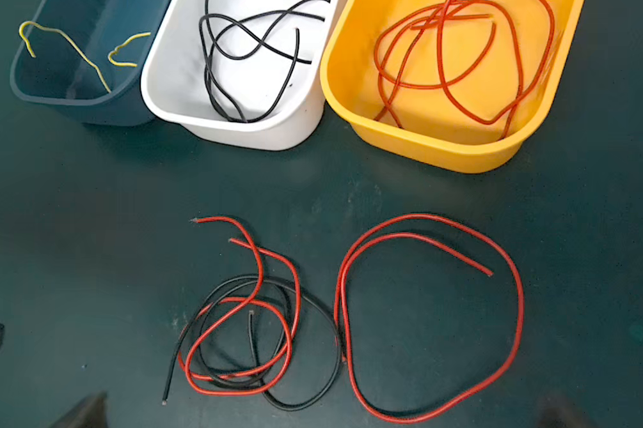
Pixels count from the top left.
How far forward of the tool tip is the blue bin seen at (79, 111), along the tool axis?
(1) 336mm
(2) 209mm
(1)
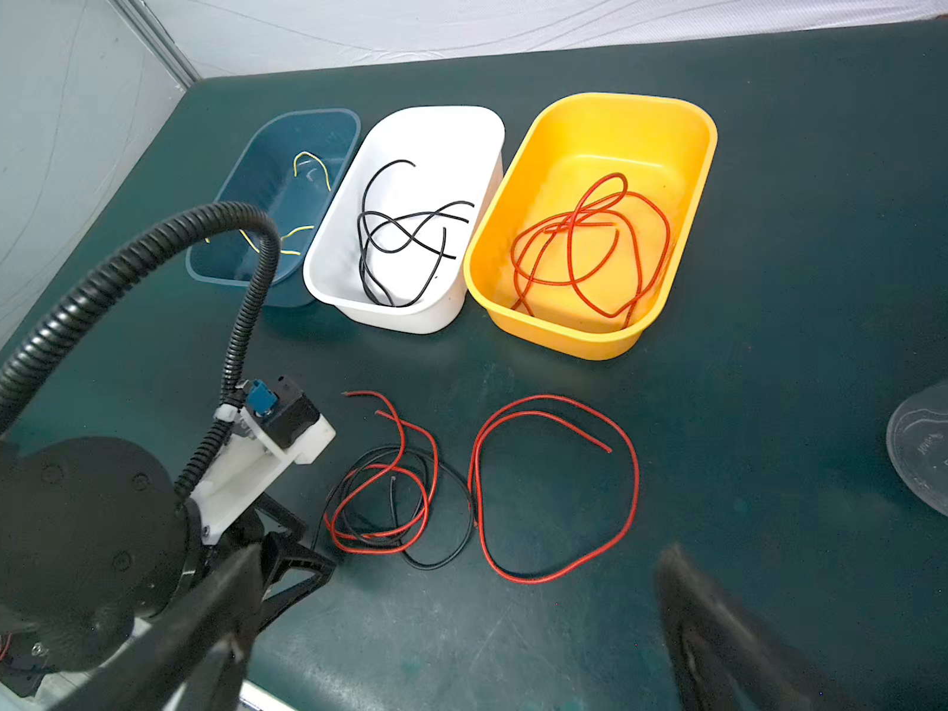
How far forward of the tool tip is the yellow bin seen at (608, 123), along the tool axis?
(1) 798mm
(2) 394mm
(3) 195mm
(2)
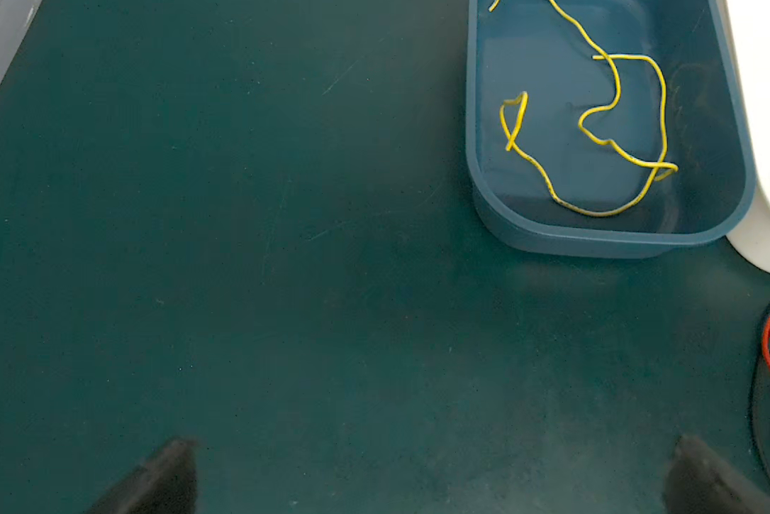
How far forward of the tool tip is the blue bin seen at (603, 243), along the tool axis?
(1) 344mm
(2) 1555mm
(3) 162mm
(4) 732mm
(3)
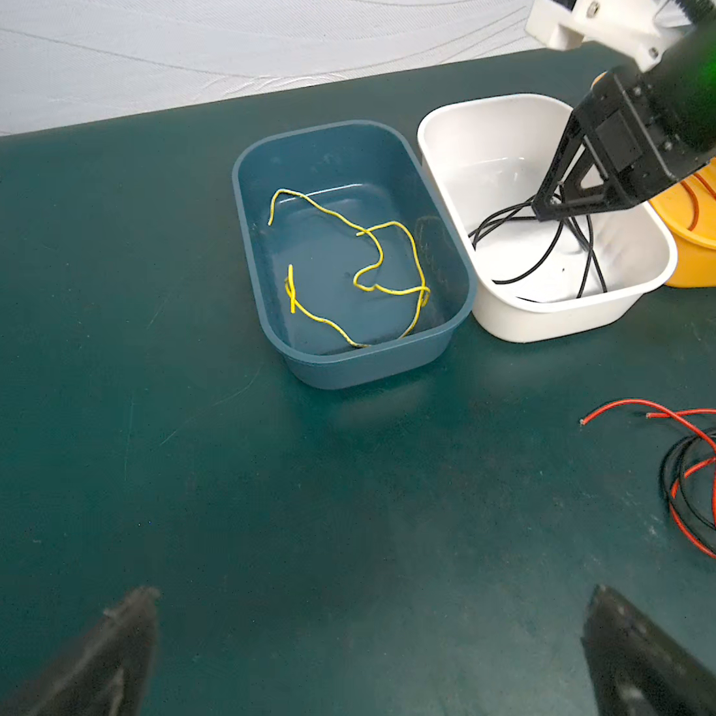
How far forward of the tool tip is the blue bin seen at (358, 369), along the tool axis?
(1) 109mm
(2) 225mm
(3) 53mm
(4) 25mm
(2)
